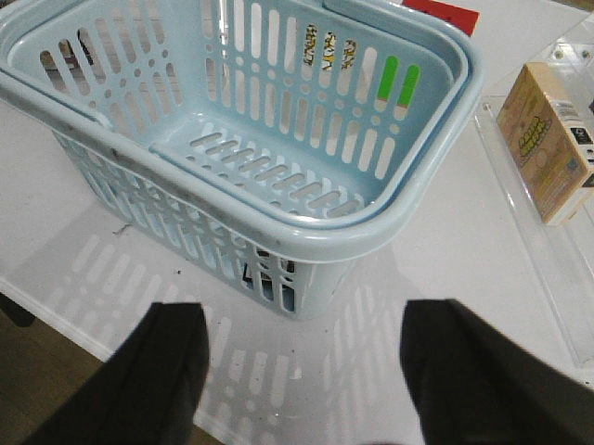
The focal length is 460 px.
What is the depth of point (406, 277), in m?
0.43
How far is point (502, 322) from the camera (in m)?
0.41
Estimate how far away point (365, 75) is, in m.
0.41
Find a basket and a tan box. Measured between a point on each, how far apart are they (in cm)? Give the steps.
Basket: at (271, 136), depth ≈ 50.3 cm
Tan box: at (548, 136), depth ≈ 45.0 cm
Offset in the image plane ≈ 27.3 cm
Depth offset = 50.3 - 45.0 = 5.3 cm
Straight-line distance = √(offset in the image plane² + depth offset²) = √(27.3² + 5.3²) = 27.8 cm
